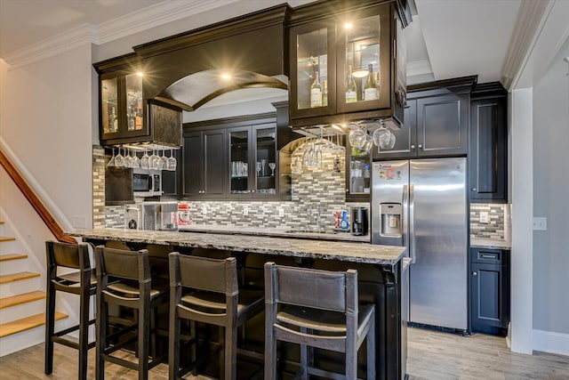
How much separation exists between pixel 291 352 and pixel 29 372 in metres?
2.10

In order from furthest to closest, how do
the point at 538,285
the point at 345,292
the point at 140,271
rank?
the point at 538,285, the point at 140,271, the point at 345,292

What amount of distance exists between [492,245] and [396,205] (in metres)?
0.99

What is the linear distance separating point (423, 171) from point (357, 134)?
1583 mm

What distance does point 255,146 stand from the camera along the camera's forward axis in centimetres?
509

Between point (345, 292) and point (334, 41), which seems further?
point (334, 41)

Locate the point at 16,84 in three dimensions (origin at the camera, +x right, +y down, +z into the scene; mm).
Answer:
(-3093, -1221, 4047)

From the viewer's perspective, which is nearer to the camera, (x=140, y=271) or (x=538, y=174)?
(x=140, y=271)

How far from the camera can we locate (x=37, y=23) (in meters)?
3.29

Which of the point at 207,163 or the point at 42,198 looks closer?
the point at 42,198

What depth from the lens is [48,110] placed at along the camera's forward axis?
3756 millimetres

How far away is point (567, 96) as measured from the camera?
3.26 metres

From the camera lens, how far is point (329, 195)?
4.90 meters

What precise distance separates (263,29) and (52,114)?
8.52ft

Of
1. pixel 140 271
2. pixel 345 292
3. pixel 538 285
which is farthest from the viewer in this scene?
pixel 538 285

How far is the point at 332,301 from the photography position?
67.7 inches

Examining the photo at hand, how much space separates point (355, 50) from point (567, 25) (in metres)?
1.29

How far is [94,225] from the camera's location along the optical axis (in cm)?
342

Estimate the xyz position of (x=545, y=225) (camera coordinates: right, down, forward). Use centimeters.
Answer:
(247, 34, 332)

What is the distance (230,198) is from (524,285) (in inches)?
146

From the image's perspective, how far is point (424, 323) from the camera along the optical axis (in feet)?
12.3

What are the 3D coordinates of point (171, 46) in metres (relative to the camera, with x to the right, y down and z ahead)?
(-0.97, -1.22, 3.00)

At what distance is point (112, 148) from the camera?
141 inches
